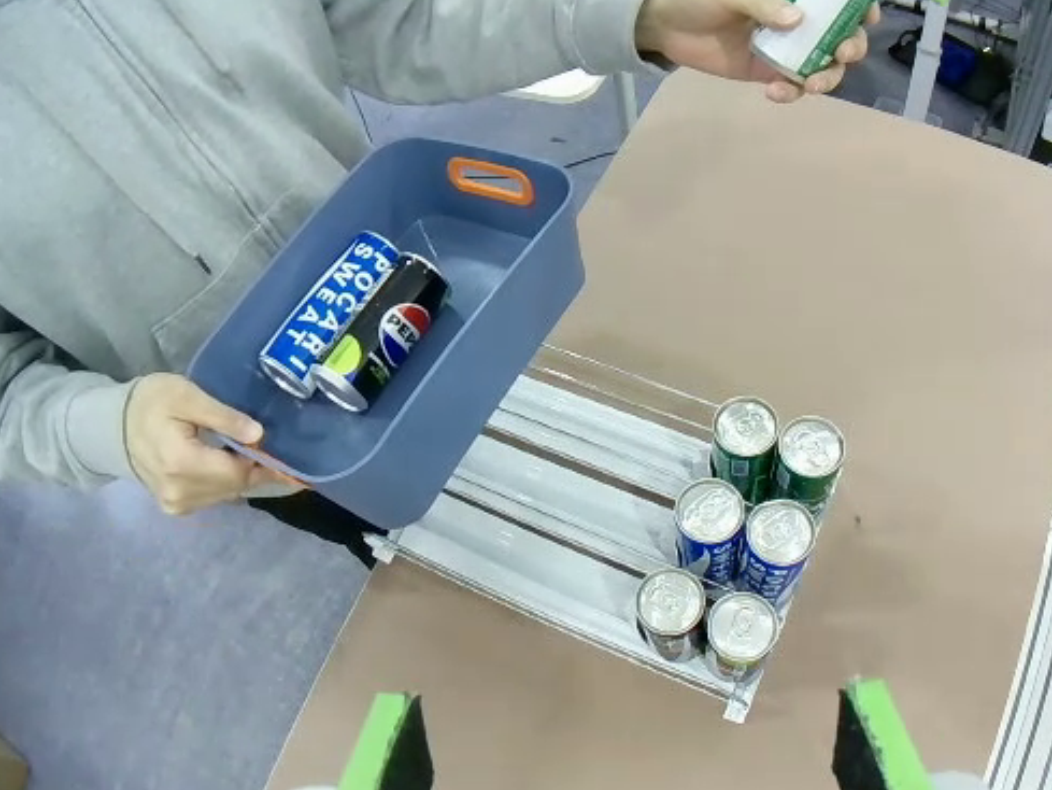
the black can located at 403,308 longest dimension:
11.8 cm
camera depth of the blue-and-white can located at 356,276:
54.3 cm
